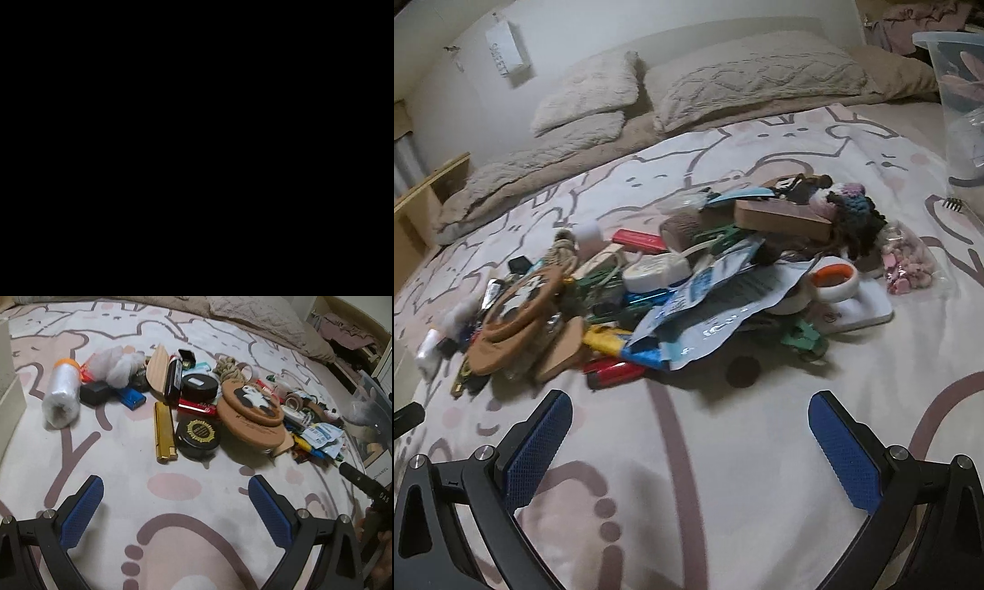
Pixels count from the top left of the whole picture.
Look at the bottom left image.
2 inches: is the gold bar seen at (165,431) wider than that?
no
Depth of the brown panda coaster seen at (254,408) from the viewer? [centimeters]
Roughly 19.1 centimeters.
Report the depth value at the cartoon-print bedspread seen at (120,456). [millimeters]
About 158 millimeters from the camera.
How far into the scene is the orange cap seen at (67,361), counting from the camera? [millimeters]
It's 178 millimeters away.
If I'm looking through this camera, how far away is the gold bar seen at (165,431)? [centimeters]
That's 18.6 centimeters.
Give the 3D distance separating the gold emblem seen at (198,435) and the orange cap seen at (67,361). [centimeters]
~18.4 centimeters
